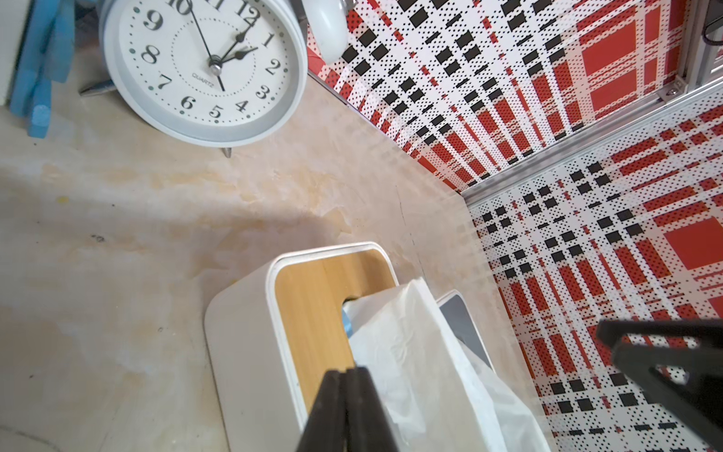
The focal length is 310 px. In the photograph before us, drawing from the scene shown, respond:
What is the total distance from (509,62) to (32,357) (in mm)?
630

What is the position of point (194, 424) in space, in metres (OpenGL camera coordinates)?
(-0.083, -0.092, -0.153)

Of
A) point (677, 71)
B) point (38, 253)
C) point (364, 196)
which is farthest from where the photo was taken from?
point (677, 71)

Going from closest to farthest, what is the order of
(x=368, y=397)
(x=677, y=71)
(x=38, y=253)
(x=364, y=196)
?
(x=368, y=397) < (x=38, y=253) < (x=364, y=196) < (x=677, y=71)

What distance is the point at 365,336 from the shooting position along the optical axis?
181mm

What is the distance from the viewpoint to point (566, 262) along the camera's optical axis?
706mm

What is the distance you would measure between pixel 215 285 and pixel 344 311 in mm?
81

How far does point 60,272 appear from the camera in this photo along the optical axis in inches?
5.17

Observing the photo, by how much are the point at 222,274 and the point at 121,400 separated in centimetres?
7.6

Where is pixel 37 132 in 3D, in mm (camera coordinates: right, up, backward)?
(-147, 39, -130)

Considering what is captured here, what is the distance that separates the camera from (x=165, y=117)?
0.585ft

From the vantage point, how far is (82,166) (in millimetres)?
152

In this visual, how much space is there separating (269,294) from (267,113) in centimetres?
11.9

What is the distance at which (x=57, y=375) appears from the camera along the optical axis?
0.394 ft

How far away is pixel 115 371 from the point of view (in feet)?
0.444

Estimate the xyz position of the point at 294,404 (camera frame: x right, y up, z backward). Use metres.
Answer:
(-0.029, -0.071, -0.135)

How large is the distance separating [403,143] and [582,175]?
1.361ft

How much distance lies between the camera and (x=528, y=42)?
495 millimetres

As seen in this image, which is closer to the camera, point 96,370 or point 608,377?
point 96,370

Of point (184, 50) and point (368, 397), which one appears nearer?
point (368, 397)

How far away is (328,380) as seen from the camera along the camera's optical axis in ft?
0.291

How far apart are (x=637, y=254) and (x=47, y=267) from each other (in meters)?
0.842

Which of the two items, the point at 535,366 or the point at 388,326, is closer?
the point at 388,326
